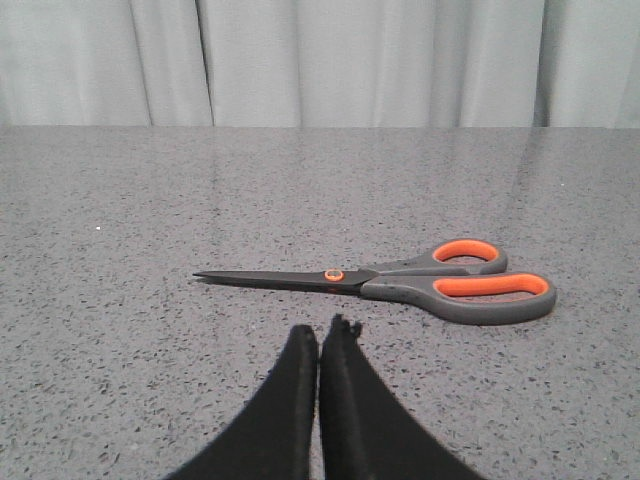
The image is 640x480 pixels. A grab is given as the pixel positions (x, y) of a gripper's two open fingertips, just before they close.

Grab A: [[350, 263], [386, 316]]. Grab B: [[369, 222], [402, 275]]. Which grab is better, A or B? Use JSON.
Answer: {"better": "A", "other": "finger_hits_object"}

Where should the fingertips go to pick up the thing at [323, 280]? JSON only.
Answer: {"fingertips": [[356, 265], [384, 311]]}

